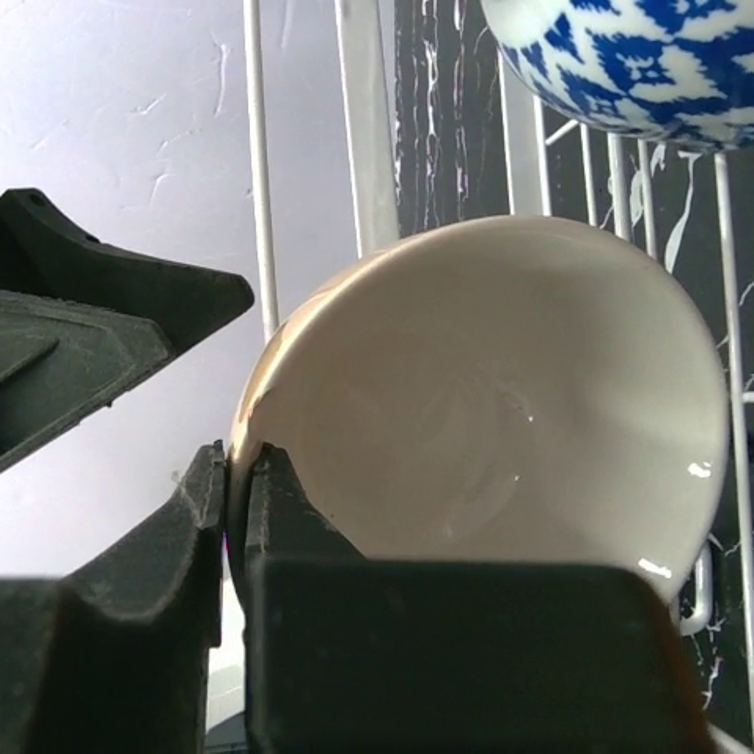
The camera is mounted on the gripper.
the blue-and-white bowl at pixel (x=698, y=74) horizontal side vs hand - right
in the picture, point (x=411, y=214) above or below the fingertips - above
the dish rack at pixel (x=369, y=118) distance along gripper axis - 126 millimetres
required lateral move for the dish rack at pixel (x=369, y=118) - right
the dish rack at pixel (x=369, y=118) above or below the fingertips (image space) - above
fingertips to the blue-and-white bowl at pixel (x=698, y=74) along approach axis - 35 millimetres
